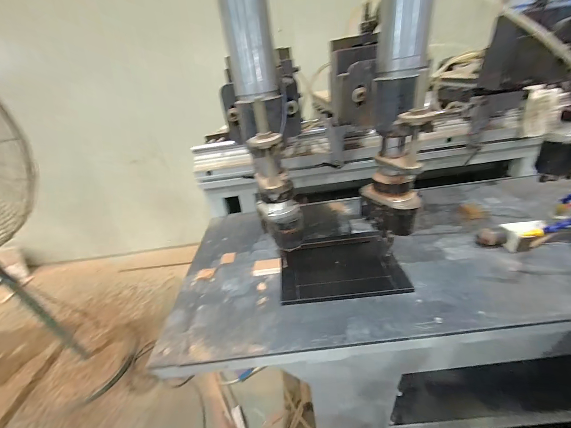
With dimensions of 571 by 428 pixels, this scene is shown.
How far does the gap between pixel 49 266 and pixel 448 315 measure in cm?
257.4

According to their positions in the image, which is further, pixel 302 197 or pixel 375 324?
pixel 302 197

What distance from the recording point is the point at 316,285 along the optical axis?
55.9cm

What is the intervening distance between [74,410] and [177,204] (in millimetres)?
1512

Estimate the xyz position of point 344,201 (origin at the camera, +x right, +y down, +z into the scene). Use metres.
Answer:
(0.210, -0.045, 0.864)

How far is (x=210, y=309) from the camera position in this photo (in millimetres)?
550

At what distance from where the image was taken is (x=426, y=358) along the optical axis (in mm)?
590

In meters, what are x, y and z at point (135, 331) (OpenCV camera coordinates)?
(-0.843, 0.658, 1.356)

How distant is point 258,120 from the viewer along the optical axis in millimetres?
402

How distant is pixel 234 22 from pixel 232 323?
21.65 inches

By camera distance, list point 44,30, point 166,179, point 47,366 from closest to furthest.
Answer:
1. point 44,30
2. point 47,366
3. point 166,179

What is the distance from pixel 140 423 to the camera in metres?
1.028

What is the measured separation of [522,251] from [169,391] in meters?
1.417

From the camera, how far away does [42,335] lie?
136.8cm

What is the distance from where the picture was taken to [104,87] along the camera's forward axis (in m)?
1.534

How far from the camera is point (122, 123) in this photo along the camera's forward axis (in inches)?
67.92

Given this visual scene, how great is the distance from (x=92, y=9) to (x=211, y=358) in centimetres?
178.5

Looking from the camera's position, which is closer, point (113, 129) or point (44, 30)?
point (44, 30)

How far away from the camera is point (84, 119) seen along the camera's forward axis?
5.248ft

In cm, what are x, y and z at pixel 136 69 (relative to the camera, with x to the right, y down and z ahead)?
(-97.3, -94.2, 157.5)

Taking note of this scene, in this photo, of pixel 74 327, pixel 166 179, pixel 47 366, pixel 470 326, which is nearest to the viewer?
pixel 470 326

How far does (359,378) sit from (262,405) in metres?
0.624

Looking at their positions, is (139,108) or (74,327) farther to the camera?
(139,108)
